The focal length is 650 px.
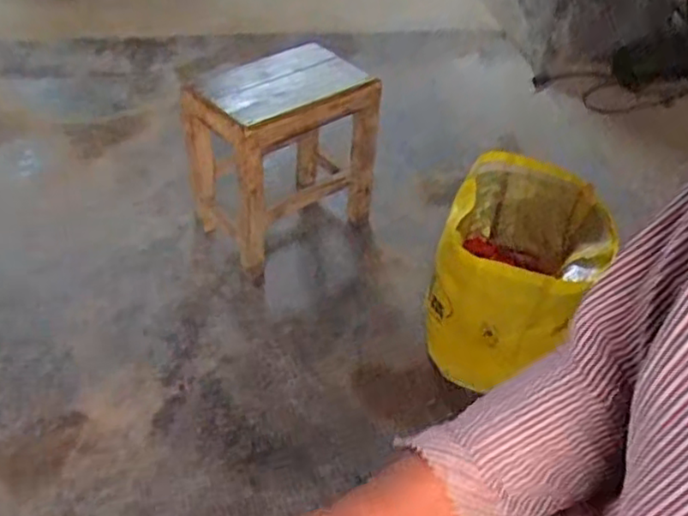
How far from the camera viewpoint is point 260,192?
3.339ft

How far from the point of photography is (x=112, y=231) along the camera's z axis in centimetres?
111.4

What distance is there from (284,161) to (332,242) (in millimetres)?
218

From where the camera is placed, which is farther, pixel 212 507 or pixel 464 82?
pixel 464 82

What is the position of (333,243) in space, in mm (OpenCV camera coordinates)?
(-19, -25, 1141)

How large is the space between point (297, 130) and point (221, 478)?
51.2cm

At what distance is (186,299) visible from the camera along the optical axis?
1.05 metres

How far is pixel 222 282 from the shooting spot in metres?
1.08

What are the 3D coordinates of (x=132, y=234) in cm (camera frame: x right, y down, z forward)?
(-37.6, -4.2, 113.0)

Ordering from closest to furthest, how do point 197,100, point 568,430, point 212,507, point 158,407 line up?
point 568,430, point 212,507, point 158,407, point 197,100

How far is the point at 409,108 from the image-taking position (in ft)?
4.86

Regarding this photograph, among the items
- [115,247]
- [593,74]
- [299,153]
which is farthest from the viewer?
[593,74]

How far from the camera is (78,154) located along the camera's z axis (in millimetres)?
1371

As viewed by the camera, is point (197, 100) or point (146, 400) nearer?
point (146, 400)

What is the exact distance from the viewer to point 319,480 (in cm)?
81.7

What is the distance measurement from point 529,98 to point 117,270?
1.02 meters

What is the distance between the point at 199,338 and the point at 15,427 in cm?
28.1

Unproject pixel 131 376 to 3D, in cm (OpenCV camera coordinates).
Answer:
(-30.4, 16.9, 91.3)

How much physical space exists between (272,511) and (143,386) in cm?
25.5

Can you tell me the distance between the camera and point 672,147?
1582mm

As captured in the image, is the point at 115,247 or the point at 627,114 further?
the point at 627,114

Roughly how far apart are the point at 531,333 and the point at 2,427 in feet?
2.31

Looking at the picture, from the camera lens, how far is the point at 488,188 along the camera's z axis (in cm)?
99.4
